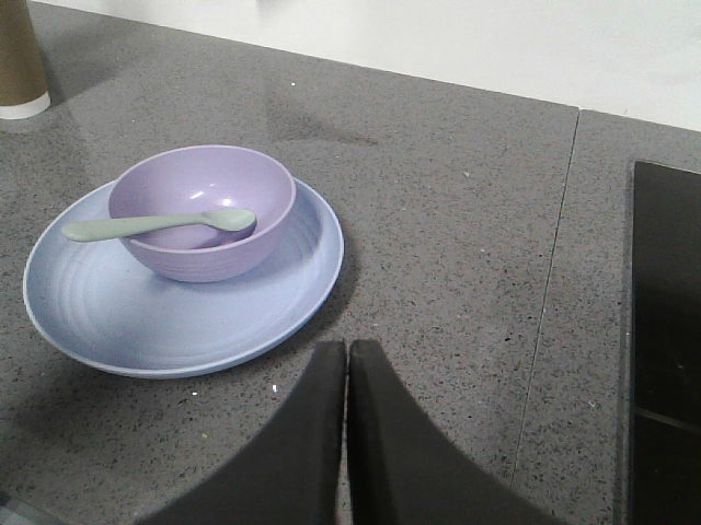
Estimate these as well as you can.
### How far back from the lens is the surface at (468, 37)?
63.1 cm

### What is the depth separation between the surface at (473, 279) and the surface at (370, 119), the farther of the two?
18.4 cm

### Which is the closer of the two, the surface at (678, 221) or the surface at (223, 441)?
the surface at (223, 441)

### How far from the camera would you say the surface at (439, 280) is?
41.2 cm

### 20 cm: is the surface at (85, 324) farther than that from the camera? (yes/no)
yes

